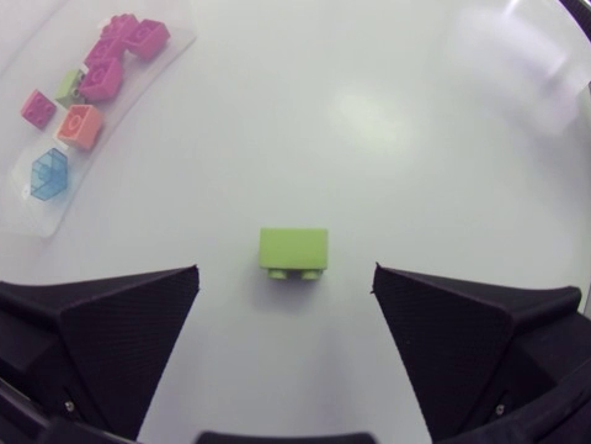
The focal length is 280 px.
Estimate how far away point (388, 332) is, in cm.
14.0
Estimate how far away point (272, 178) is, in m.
0.170
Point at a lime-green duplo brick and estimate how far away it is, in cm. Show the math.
Pixel: (292, 247)
Edges: (260, 253), (326, 253)
Apparent size = 326 - 260 = 66 px
Real size ≈ 3.1 cm
Depth = focal length * real size / apparent size = 280 * 3.1 / 66 = 13.2 cm
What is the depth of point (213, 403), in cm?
13.3
